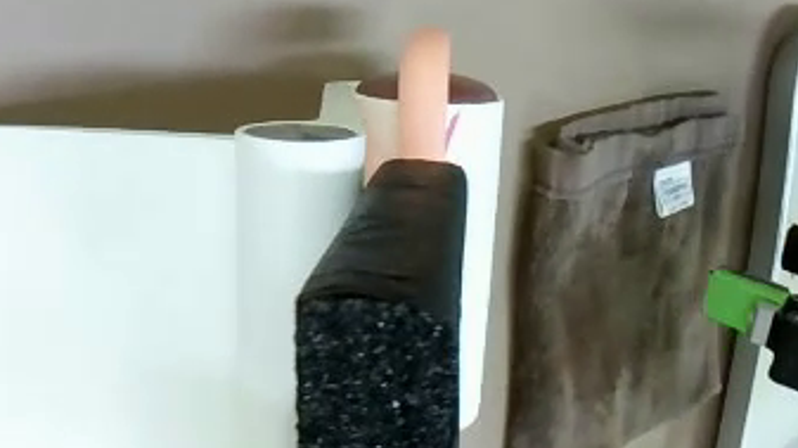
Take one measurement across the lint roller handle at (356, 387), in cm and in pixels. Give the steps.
Physical size: about 2.0 cm
Edge pixels: (296, 385), (457, 391)
Size in pixels = sqrt((457 - 296)^2 + (391 - 385)^2) = 161 px
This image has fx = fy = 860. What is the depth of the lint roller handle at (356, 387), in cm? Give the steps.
Distance = focal length * physical size / size in pixels = 860 * 2.0 / 161 = 10.7 cm
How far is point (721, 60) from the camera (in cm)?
42.0
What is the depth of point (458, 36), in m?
0.298
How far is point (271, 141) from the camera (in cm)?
16.1
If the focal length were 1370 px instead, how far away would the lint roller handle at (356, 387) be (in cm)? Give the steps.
Distance = focal length * physical size / size in pixels = 1370 * 2.0 / 161 = 17.0 cm
